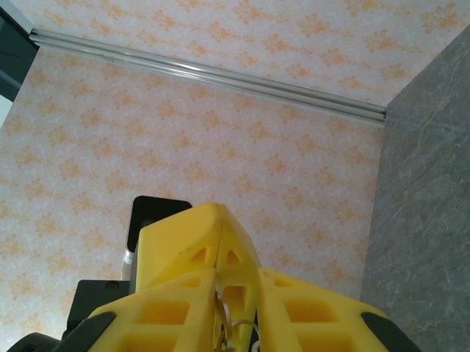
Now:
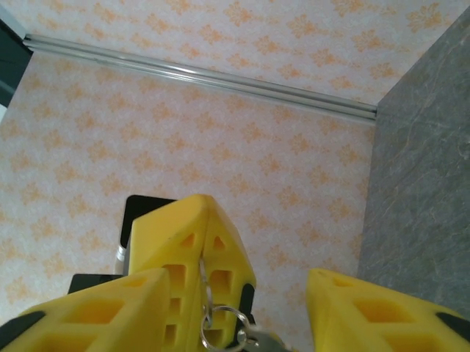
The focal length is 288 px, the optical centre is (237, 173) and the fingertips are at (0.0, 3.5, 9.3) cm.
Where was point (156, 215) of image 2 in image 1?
[166, 224]
